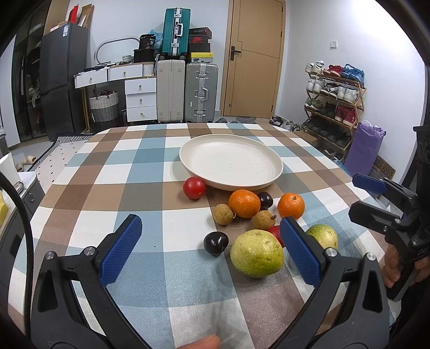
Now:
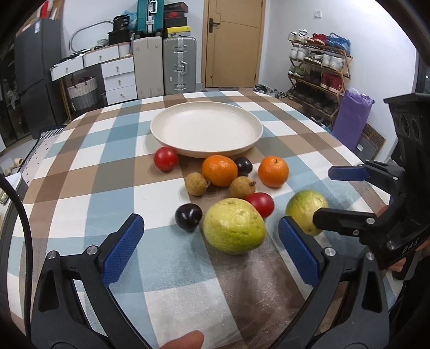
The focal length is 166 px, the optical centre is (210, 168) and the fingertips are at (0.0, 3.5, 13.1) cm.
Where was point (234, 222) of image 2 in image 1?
[260, 250]
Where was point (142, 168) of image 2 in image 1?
[170, 193]
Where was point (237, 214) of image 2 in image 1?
[263, 243]
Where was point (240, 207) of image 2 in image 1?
[266, 238]
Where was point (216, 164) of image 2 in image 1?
[242, 198]
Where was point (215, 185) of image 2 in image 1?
[240, 216]
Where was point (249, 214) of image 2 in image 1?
[272, 243]
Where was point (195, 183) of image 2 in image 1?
[223, 214]
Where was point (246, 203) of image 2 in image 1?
[270, 234]
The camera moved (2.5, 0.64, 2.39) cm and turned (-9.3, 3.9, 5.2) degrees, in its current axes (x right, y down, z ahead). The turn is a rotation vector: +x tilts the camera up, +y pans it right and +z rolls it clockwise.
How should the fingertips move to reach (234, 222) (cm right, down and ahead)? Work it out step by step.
Same point in image 1: (260, 250)
Lens distortion: too large to triangulate
Estimated depth ≈ 11.7 cm
Right of the camera ≈ 1.8 cm
Down from the camera ≈ 4.0 cm
Offset = (right, down, depth) − fingertips = (1.8, 4.0, 11.7) − (0.0, 3.5, 13.1) = (1.8, 0.5, -1.4) cm
If I closed now, would that point be between the fingertips? yes
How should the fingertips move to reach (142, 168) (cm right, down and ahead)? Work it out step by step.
Same point in image 1: (170, 193)
Lens distortion: too large to triangulate
Estimated depth ≈ 25.8 cm
Right of the camera ≈ -11.3 cm
Down from the camera ≈ 0.0 cm
Offset = (right, down, depth) − fingertips = (-11.3, 0.0, 25.8) − (0.0, 3.5, 13.1) = (-11.3, -3.5, 12.7) cm
If I closed now, would that point be between the fingertips? no
